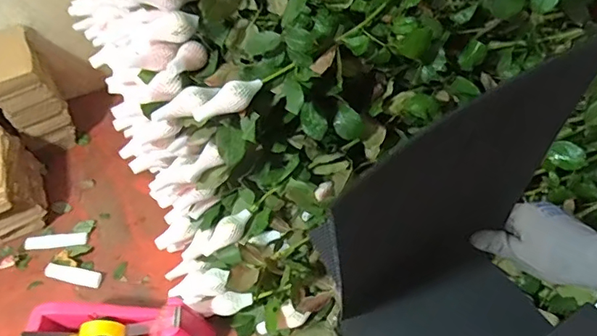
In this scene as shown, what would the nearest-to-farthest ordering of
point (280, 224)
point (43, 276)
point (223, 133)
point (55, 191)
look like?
point (223, 133) → point (280, 224) → point (43, 276) → point (55, 191)

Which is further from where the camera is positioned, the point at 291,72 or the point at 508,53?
the point at 508,53

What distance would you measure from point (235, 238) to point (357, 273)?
6.56 inches

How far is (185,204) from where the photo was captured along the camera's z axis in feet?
2.243

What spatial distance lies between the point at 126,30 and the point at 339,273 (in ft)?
1.353

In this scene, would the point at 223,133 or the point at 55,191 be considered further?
the point at 55,191

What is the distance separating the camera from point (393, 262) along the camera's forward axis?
2.031ft

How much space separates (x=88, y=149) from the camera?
0.910 meters

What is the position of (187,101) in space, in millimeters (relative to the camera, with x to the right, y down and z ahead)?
(-125, -75, 558)

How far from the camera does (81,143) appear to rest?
3.032 ft

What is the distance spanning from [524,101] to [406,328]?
369 mm

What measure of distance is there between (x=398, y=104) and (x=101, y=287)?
0.504 metres

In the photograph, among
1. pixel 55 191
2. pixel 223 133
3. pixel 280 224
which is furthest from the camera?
pixel 55 191

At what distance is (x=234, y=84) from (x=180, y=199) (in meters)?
0.213

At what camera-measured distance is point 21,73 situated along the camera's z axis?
78.2cm

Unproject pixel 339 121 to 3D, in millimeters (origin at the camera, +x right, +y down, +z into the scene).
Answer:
(52, -59, 628)

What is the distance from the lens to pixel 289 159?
67.2cm

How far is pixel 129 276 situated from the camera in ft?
2.424

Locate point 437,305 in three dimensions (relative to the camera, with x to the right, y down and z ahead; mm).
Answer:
(173, 171, 609)

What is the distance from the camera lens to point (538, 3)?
68.6cm

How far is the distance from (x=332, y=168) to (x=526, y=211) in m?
0.229

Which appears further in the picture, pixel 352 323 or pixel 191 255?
pixel 191 255

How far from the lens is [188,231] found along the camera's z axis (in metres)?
0.710
